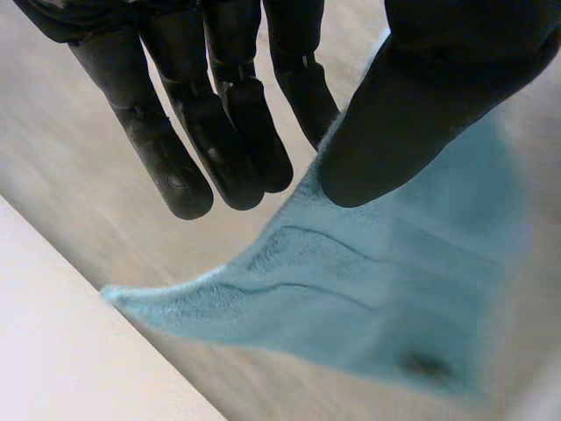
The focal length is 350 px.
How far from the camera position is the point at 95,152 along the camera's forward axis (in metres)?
0.66

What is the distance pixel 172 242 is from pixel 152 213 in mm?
65

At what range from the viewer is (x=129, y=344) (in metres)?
0.62

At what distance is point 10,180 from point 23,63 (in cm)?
23.6

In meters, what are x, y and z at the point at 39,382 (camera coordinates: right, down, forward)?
(-0.368, 0.258, 0.520)

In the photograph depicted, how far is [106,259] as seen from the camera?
25.88 inches

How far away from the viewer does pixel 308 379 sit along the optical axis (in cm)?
60.2

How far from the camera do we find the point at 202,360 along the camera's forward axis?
60.9 centimetres

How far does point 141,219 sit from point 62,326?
8.81 inches

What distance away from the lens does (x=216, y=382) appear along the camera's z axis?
605 millimetres

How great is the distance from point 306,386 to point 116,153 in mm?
554

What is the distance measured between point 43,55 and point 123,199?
1.109ft

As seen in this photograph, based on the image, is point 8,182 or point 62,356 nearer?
point 62,356

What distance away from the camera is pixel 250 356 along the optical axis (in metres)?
0.61

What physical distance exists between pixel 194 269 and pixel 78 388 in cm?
25.3

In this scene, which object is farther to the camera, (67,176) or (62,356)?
(67,176)

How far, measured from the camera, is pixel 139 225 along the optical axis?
0.64m

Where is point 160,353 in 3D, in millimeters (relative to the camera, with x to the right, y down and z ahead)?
(-224, 260, 636)

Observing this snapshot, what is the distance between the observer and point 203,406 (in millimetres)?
599

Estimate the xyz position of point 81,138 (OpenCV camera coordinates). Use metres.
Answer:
(-0.389, -0.147, 0.666)
